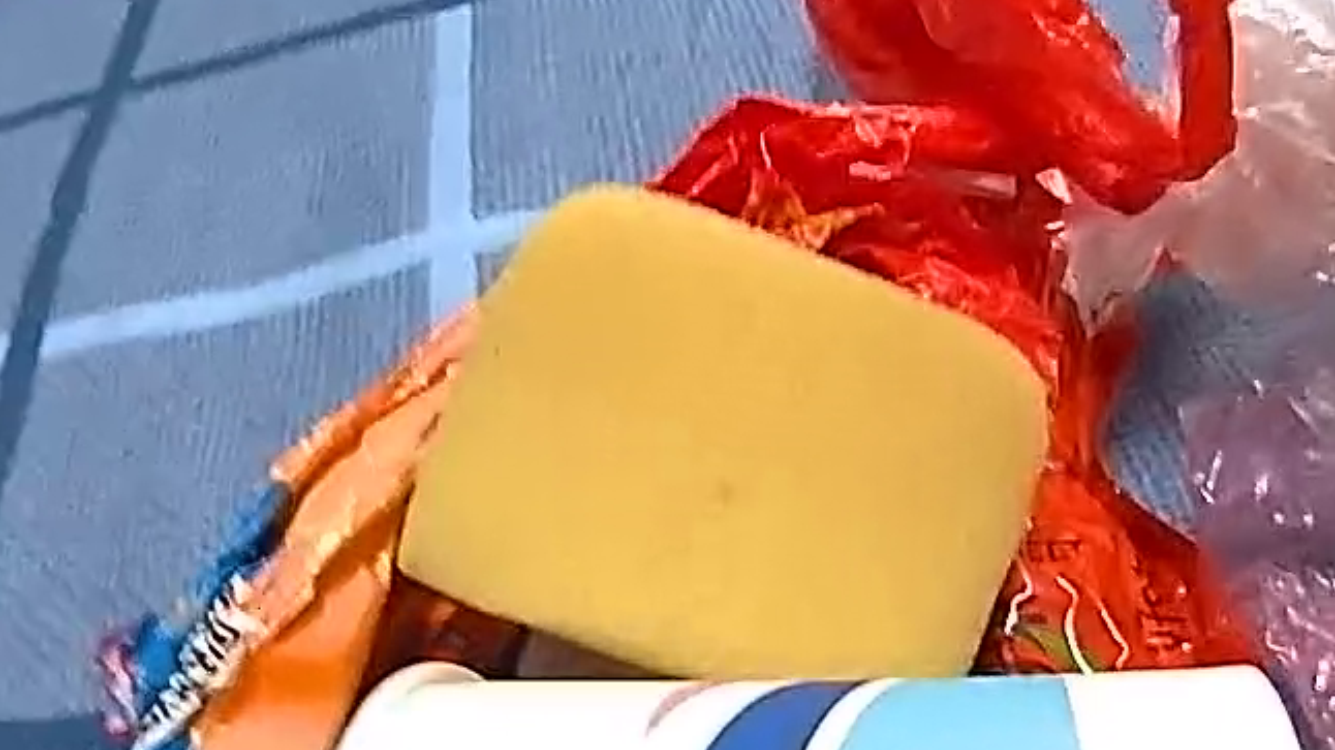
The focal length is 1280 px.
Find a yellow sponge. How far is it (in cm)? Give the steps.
Pixel: (707, 449)
Opposite edges: (466, 361), (1008, 563)
Size in the image = √((1008 - 466)² + (563 - 361)²) = 578 px
Real size ≈ 6.8 cm
Distance = focal length × real size / size in the image = 1280 × 6.8 / 578 = 15.1 cm
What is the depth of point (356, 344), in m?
0.244
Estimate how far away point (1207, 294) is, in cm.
24.1
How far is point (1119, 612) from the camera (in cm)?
17.5
